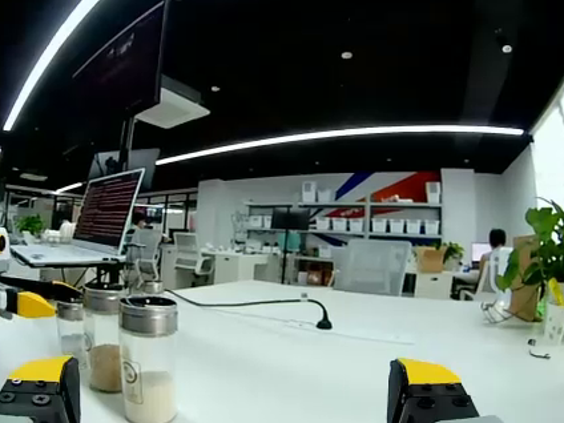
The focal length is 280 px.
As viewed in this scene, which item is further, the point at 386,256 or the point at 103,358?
the point at 386,256

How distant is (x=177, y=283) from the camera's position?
3870 mm

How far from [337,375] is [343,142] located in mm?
4798

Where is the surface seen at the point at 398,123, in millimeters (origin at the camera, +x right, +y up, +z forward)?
(1745, 1308, 3754)

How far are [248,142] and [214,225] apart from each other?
2.19 metres

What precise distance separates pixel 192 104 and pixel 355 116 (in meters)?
2.19

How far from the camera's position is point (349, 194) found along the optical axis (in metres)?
5.53

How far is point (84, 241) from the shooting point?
714mm

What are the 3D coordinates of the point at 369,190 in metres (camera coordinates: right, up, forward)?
(1.731, 0.423, 5.373)

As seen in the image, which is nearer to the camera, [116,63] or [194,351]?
[194,351]

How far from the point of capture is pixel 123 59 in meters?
0.65

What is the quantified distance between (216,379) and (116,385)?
0.13 metres

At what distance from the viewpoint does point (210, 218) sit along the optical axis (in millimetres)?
5757

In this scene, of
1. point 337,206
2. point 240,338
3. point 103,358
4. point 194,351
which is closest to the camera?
point 103,358

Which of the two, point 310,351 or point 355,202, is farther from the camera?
point 355,202

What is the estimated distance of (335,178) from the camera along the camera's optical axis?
571.1cm

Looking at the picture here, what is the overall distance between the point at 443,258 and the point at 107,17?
3.88 meters

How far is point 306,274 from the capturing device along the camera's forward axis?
5.33 metres

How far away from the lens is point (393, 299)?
98.5 cm

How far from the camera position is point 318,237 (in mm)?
5673

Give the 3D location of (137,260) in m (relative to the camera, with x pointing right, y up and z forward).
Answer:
(-1.419, -0.471, 2.483)

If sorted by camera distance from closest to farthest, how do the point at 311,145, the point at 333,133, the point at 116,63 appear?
1. the point at 116,63
2. the point at 333,133
3. the point at 311,145

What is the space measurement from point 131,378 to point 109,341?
6.2 cm
